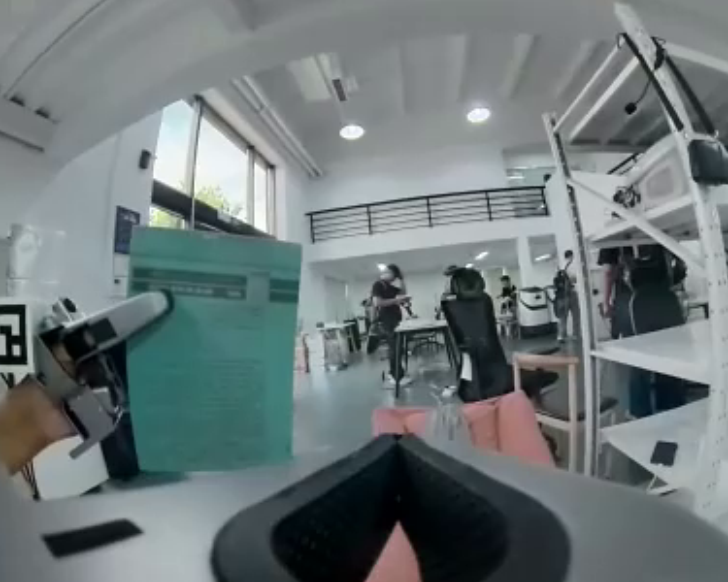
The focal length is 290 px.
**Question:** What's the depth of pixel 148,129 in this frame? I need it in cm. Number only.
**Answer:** 261

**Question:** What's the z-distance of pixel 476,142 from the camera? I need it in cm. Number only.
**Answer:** 639

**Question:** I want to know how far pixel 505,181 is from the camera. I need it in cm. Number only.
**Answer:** 637

